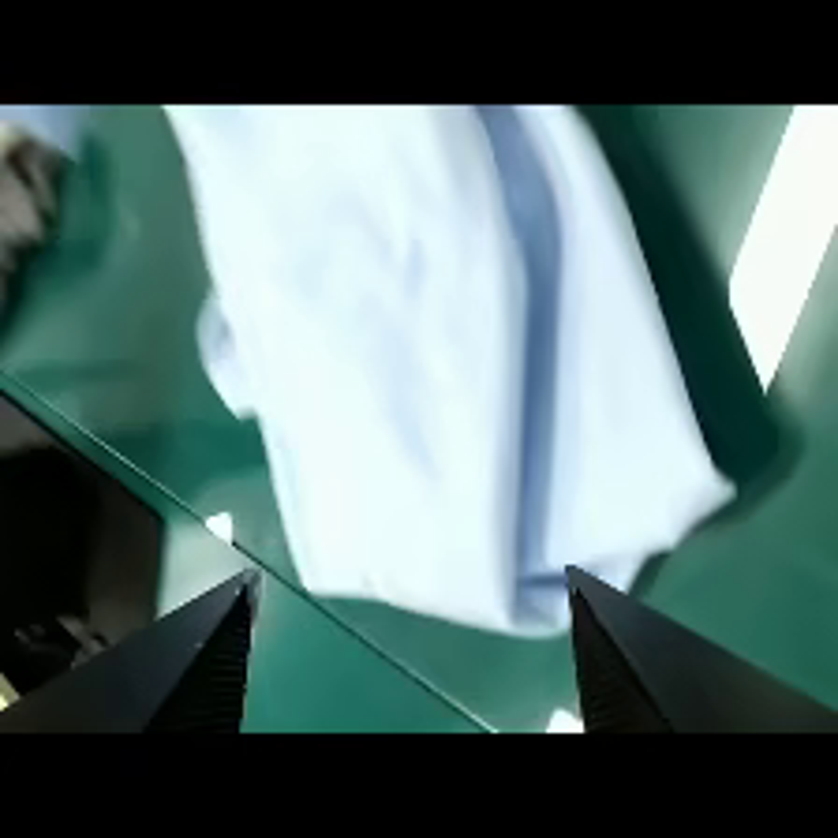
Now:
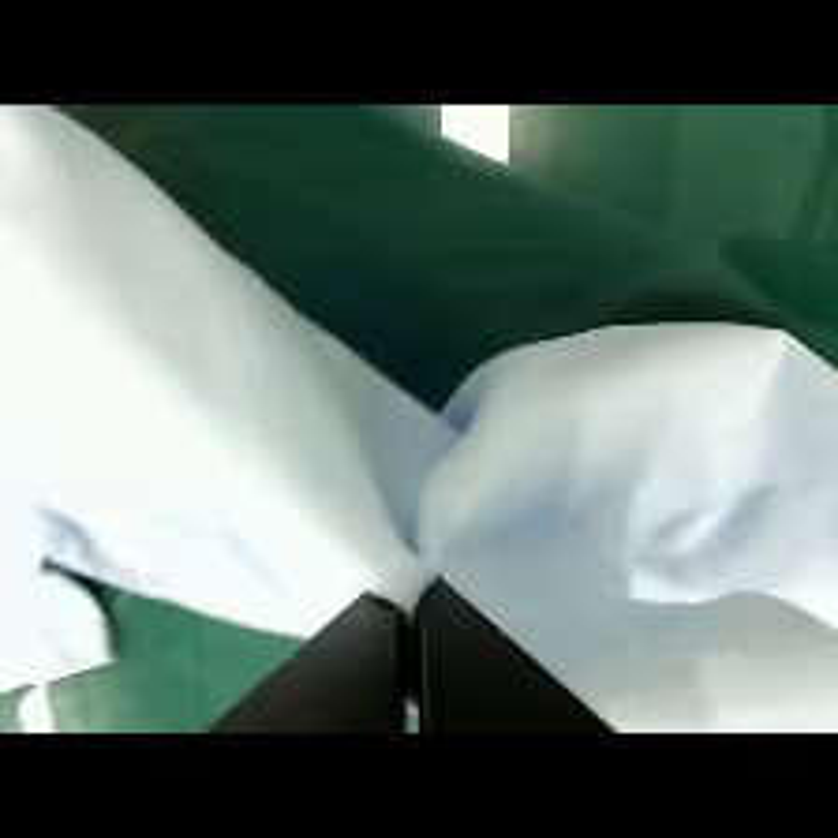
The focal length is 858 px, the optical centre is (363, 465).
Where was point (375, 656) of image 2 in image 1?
on the gripper
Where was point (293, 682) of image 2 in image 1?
on the gripper
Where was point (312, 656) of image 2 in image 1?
on the gripper
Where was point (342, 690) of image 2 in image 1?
on the gripper
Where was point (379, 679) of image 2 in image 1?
on the gripper
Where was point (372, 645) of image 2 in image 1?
on the gripper
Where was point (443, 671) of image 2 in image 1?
on the gripper
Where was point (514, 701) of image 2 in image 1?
on the gripper
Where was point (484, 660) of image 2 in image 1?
on the gripper
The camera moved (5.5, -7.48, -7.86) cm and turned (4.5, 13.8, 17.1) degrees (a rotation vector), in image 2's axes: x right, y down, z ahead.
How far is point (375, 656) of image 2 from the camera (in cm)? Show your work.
Same point in image 1: it moves with the camera, so can't triangulate
Depth ~ 12.6 cm
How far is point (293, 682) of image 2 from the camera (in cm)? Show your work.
Same point in image 1: it moves with the camera, so can't triangulate
Depth ~ 11.7 cm
